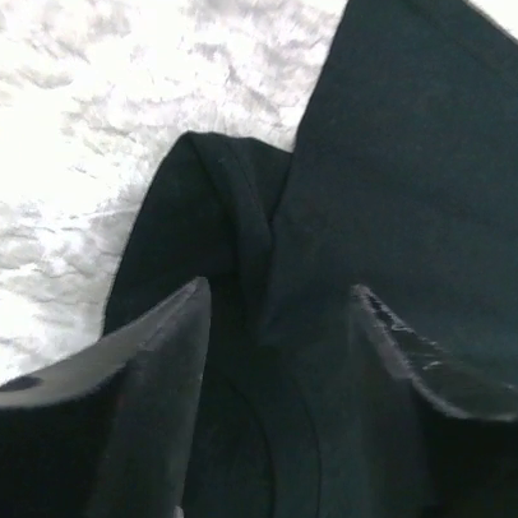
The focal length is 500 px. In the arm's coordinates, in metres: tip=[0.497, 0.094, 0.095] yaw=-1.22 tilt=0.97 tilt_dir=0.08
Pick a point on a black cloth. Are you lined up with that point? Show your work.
Black cloth: pixel (451, 179)
Where the gripper would land if lowered vertically: (225, 283)
Gap right in the image ≈ 0.114 m
Gap up in the image ≈ 0.052 m
Image right, in the arm's axes = (cos(yaw), sin(yaw)) = (cos(-1.22), sin(-1.22)) = (0.344, -0.939)
Image up, in the arm's axes = (-sin(yaw), cos(yaw)) = (0.939, 0.344)
Move = gap right × image right + gap up × image up = 0.114 × (0.344, -0.939) + 0.052 × (0.939, 0.344) = (0.088, -0.089) m
Goal = tip + move = (0.497, 0.094) + (0.088, -0.089) = (0.585, 0.005) m
Distance to move = √(0.088² + (-0.089)²) = 0.125 m
Lined up (within 0.02 m)? 0.125 ≥ 0.02, so no
